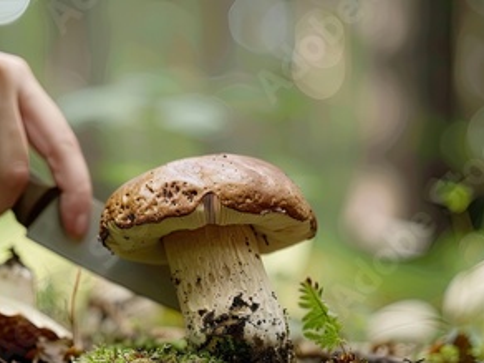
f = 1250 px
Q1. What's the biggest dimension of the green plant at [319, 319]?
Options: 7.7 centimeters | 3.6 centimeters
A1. 3.6 centimeters

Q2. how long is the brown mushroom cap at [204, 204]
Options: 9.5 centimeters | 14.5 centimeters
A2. 9.5 centimeters

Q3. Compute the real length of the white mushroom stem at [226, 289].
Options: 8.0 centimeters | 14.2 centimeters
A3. 8.0 centimeters

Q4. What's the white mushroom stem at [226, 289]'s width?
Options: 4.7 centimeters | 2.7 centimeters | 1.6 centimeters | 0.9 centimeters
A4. 4.7 centimeters

